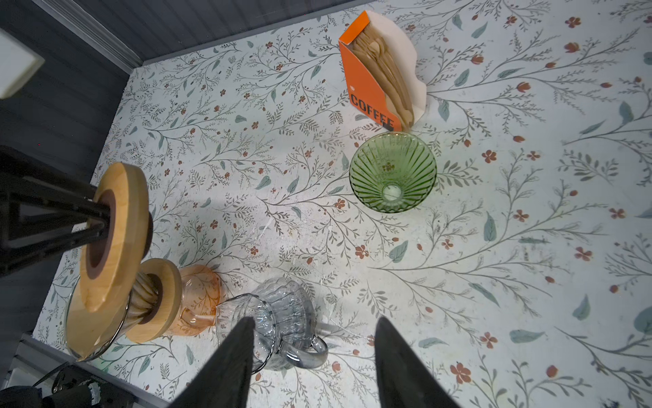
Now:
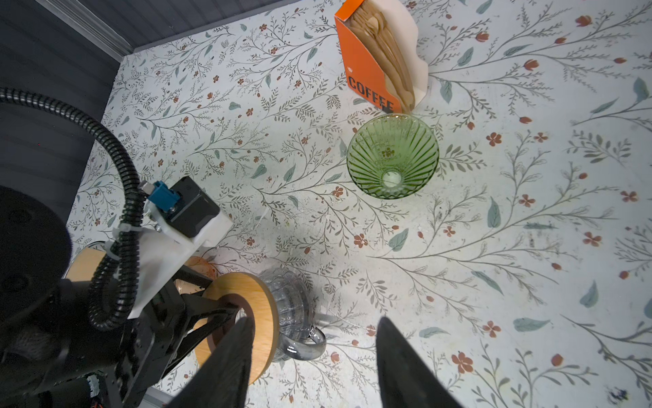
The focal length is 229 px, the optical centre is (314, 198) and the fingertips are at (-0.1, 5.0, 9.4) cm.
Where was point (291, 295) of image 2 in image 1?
[294, 304]
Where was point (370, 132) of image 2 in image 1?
[371, 147]
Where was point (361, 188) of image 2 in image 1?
[362, 201]
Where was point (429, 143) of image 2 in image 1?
[428, 160]
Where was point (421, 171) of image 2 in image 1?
[420, 186]
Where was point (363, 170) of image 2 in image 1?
[364, 183]
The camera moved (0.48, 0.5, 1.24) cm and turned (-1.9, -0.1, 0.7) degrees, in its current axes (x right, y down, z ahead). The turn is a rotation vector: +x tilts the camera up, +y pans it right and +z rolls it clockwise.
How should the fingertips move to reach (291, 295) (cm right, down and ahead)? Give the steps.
Match in image 1: (294, 304)
Lens distortion: small
Corrected for the turn = (294, 304) rotated by (1.9, 0.1, -0.7) degrees = (296, 295)
Parallax in x = 296 − 291 = 5 px, too small to triangulate
Depth ≈ 28.9 cm
Right of the camera ≈ -2.9 cm
Down from the camera ≈ 11.4 cm
From the fingertips = (right, down, depth) − fingertips = (-2.9, 11.4, 28.9) − (-0.1, 5.0, 9.4) = (-2.8, 6.4, 19.5) cm
Between the fingers? no
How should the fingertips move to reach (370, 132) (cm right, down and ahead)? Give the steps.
Match in image 1: (371, 147)
Lens distortion: small
Corrected for the turn = (371, 147) rotated by (1.9, 0.1, -0.7) degrees = (371, 138)
Parallax in y = 138 − 132 = 6 px, too small to triangulate
Depth ≈ 27.7 cm
Right of the camera ≈ 6.8 cm
Down from the camera ≈ -7.5 cm
From the fingertips = (right, down, depth) − fingertips = (6.8, -7.5, 27.7) − (-0.1, 5.0, 9.4) = (6.9, -12.5, 18.3) cm
Between the fingers? no
